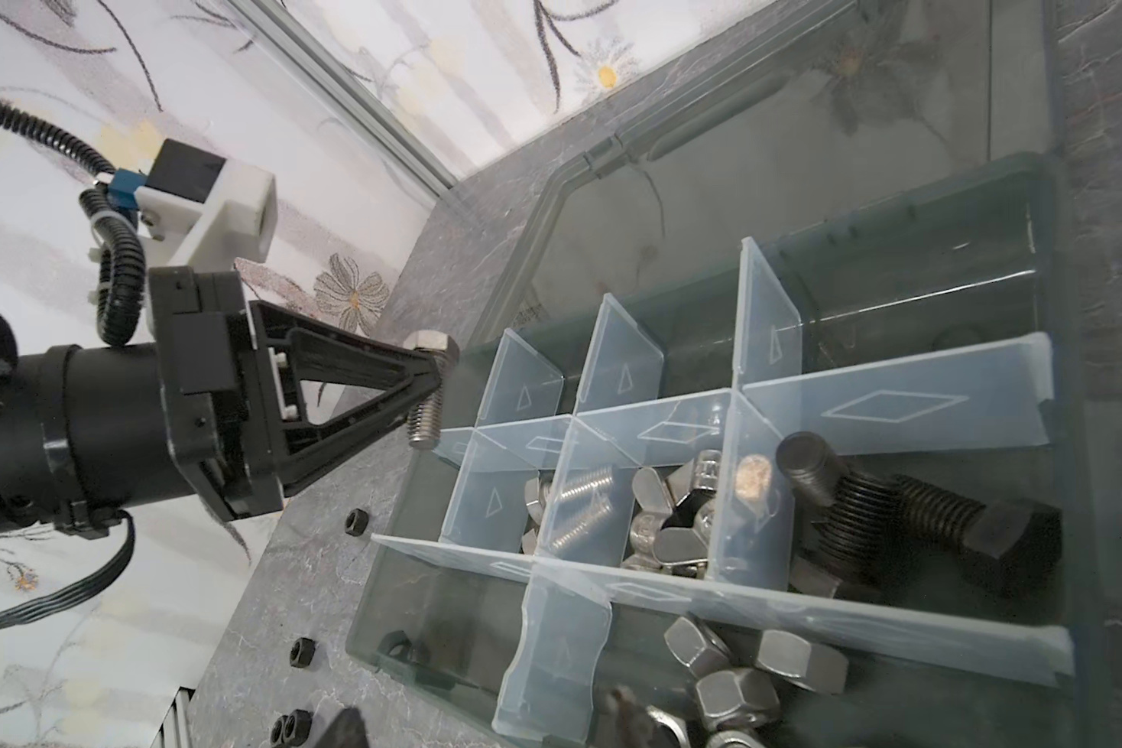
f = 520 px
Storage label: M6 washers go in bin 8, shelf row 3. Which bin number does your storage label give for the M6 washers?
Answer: The label says the M6 washers go in bin 8.
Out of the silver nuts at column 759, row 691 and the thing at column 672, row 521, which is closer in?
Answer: silver nuts
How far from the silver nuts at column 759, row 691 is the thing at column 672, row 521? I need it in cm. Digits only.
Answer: 7.0
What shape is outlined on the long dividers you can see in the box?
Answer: The long dividers have diamond outlines on them.
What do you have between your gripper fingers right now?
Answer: I'm holding a metal bolt with a threaded shaft.
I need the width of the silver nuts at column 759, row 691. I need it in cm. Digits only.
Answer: 2.4
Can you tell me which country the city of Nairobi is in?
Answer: Nairobi is in Kenya.
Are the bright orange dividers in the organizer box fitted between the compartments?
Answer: The dividers are fitted between the compartments, but they are translucent and whitish-blue, not orange.
